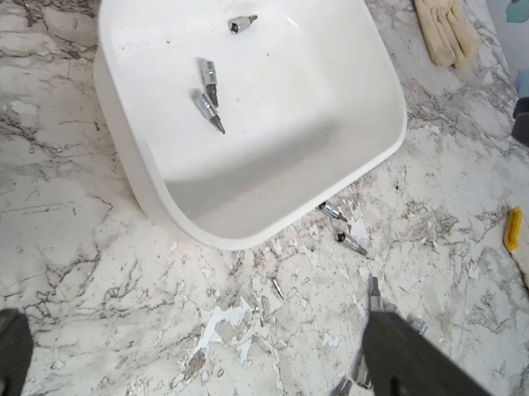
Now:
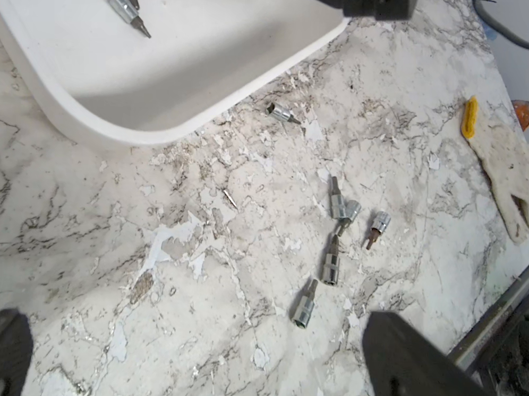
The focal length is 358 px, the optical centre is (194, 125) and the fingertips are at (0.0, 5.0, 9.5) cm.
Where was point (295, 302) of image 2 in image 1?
out of view
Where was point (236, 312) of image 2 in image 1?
out of view
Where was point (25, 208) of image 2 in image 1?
[109, 278]
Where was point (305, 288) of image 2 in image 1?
[339, 387]
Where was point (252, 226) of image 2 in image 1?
[295, 317]
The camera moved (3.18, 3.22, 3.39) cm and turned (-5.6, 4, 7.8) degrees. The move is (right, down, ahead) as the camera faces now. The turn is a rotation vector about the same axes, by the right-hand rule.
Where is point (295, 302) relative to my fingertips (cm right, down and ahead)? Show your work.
Match in image 1: out of view, so can't triangulate
Estimated depth ≈ 25.6 cm
Right of the camera ≈ 7.2 cm
Down from the camera ≈ 11.9 cm
From the fingertips = (right, down, depth) - fingertips = (7.2, 11.9, 25.6) - (0.0, 5.0, 9.5) = (7.2, 6.9, 16.1) cm
Would the fingertips close on that exact spot? no
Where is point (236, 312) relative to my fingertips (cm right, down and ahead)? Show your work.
Match in image 1: out of view, so can't triangulate
Estimated depth ≈ 23.1 cm
Right of the camera ≈ 2.7 cm
Down from the camera ≈ 11.3 cm
From the fingertips = (right, down, depth) - fingertips = (2.7, 11.3, 23.1) - (0.0, 5.0, 9.5) = (2.7, 6.3, 13.6) cm
Would the fingertips close on that exact spot? no
